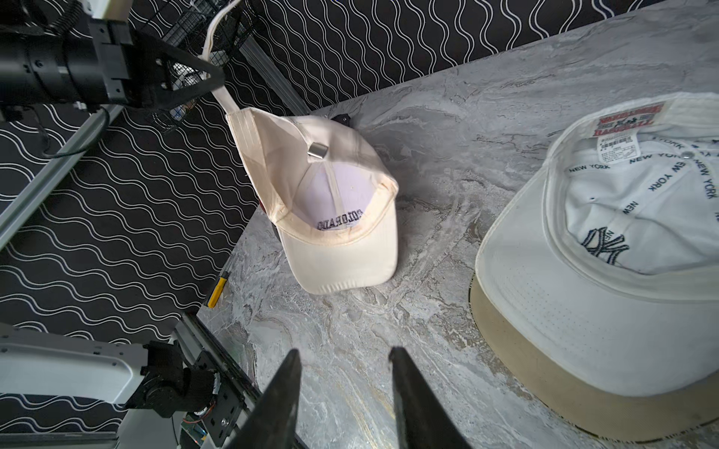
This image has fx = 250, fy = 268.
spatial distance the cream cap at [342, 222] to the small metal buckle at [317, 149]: 109 millimeters.
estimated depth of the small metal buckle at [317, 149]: 346 millimeters.
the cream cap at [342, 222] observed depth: 393 millimeters.
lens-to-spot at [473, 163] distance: 411 millimeters.
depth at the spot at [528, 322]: 264 millimeters.
